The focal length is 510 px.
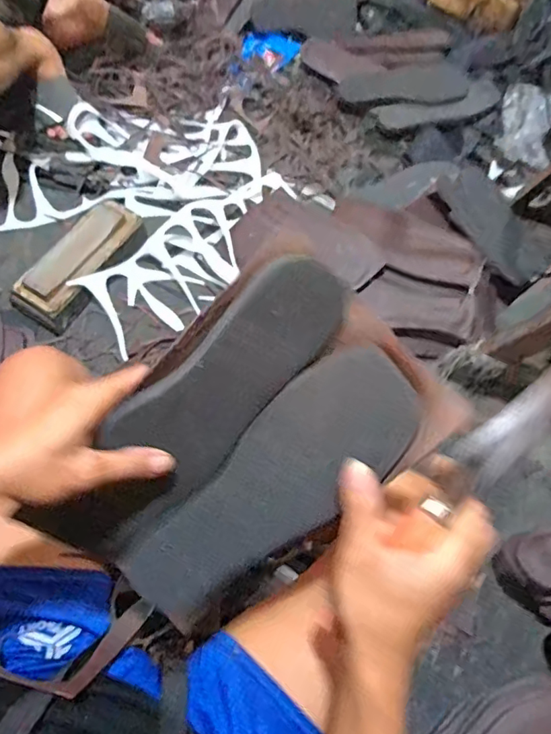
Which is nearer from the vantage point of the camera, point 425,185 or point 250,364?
point 250,364

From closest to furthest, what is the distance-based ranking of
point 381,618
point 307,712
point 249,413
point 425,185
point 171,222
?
point 381,618
point 249,413
point 307,712
point 171,222
point 425,185

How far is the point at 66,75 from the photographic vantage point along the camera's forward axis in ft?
3.209

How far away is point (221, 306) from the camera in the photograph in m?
0.340

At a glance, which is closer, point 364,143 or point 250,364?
point 250,364

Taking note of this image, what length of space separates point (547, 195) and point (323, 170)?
0.422 metres

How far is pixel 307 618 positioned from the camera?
18.14 inches

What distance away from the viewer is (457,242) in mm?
913

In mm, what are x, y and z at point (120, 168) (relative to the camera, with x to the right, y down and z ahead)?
(-294, -368, 968)

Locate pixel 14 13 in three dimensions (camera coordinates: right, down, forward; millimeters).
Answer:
(-464, -618, 912)

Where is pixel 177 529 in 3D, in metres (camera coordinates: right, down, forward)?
(-0.078, 0.130, 0.391)

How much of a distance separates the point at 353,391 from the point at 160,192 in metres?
0.728

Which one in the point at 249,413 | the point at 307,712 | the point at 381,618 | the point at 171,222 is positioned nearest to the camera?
the point at 381,618

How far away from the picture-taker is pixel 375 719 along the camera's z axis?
12.32 inches

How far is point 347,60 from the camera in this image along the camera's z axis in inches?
45.80

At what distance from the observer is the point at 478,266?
2.892 feet

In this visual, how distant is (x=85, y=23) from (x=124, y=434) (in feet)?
3.254

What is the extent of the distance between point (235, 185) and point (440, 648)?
830mm

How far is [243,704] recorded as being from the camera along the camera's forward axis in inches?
17.03

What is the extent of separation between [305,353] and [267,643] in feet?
0.918

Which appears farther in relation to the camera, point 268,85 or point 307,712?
point 268,85

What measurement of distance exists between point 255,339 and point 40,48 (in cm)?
87.9

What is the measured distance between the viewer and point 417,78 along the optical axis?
1126 millimetres
